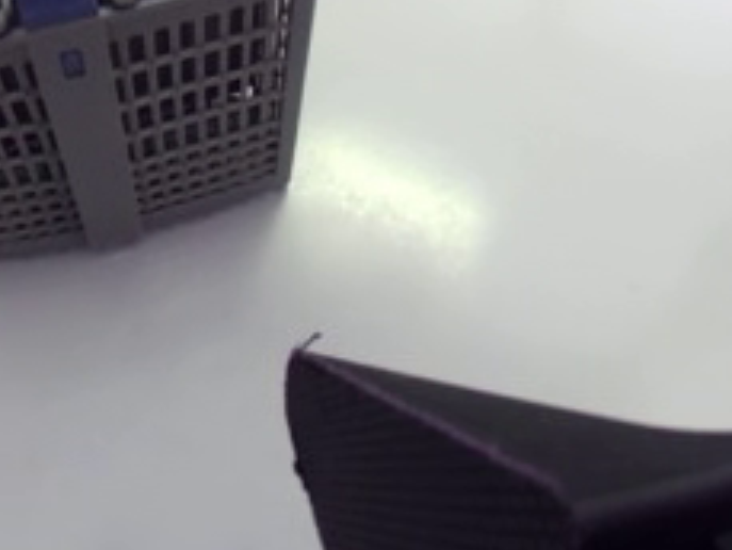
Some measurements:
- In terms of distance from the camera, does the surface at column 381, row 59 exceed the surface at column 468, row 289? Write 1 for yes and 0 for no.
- 1
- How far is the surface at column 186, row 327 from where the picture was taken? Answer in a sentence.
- The depth of the surface at column 186, row 327 is 0.250m.
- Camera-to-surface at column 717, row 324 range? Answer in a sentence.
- As far as I can tell, the surface at column 717, row 324 is 0.291m from the camera.
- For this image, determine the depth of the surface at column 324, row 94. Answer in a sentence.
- The camera sees the surface at column 324, row 94 at a depth of 0.307m.
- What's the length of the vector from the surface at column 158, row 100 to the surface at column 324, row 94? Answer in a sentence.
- distance from the surface at column 158, row 100 to the surface at column 324, row 94 is roughly 0.115m
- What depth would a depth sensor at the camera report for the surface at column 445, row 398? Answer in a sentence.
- The surface at column 445, row 398 is at a depth of 0.080m.
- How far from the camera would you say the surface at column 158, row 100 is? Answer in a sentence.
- The scene depth at the surface at column 158, row 100 is 0.204m.
